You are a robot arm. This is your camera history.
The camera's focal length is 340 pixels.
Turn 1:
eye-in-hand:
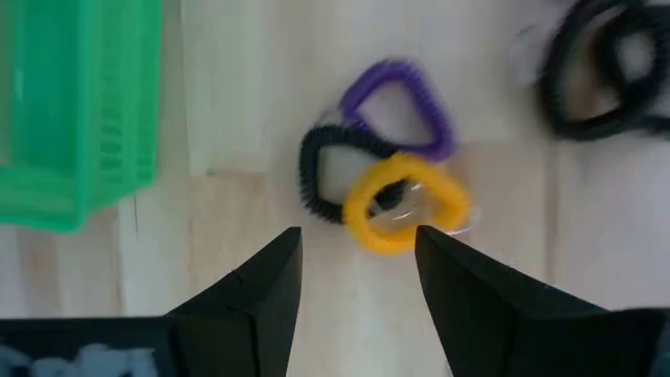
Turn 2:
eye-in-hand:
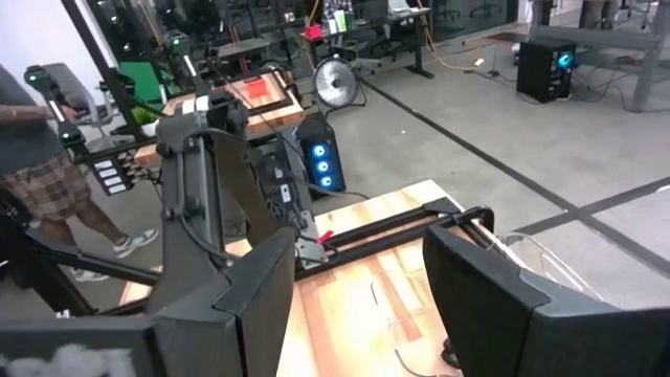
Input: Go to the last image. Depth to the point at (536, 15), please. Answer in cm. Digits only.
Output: 332.5
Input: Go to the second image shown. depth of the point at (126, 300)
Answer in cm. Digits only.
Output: 69.6
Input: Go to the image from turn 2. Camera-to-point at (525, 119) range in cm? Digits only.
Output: 293.3
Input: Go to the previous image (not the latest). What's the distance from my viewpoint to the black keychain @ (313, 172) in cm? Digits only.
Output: 16.3
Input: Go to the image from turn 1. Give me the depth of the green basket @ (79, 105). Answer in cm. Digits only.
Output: 12.6
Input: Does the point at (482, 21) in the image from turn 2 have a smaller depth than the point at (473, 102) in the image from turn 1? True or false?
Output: False.
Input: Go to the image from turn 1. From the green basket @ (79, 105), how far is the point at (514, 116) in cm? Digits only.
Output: 17.8
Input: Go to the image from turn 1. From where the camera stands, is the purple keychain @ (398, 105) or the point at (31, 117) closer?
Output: purple keychain @ (398, 105)
